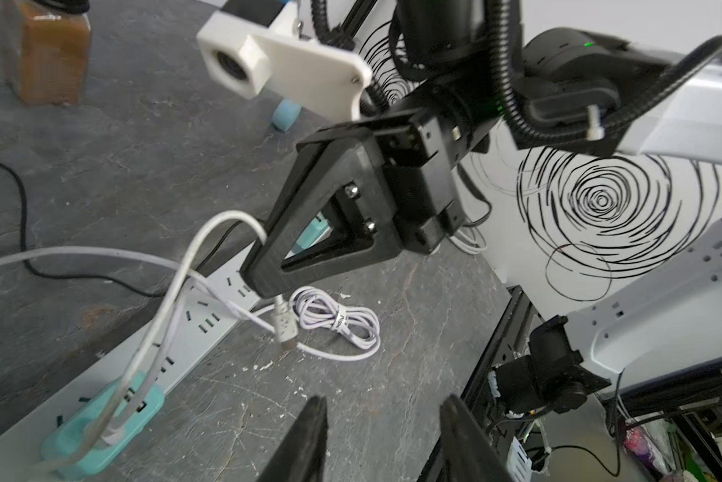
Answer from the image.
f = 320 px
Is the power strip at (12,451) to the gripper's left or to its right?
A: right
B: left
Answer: B
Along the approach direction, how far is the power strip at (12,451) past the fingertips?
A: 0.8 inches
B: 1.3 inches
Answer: B
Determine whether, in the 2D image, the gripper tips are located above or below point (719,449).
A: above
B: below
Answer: A
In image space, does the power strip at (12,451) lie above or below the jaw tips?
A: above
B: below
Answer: B
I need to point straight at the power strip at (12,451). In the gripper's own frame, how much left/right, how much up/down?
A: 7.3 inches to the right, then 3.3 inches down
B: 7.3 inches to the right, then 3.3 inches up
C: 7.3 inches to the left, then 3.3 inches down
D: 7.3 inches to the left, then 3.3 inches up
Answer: C
